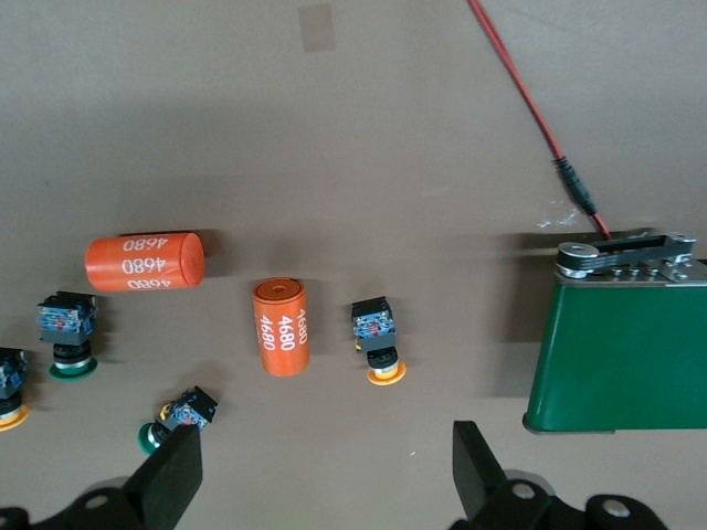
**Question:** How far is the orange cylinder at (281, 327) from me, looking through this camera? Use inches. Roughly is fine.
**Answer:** 14 in

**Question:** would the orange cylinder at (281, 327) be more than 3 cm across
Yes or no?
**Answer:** yes

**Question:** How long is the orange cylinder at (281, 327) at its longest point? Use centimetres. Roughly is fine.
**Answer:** 9 cm

